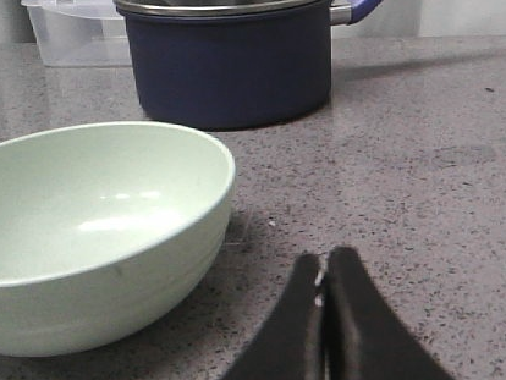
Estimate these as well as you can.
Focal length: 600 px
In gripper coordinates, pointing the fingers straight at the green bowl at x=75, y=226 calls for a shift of 12.6 centimeters to the left and 7.8 centimeters down.
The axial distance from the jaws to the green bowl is 16.6 centimeters.
